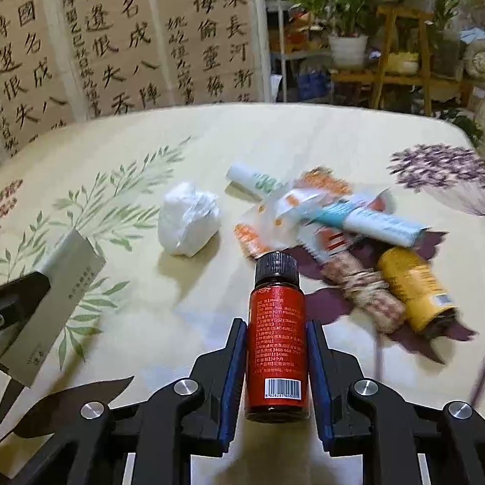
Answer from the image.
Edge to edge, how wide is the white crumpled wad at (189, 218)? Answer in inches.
approximately 1.6 inches
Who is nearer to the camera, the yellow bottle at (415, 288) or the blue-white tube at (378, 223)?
the yellow bottle
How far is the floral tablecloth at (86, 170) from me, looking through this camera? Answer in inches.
approximately 12.5 inches
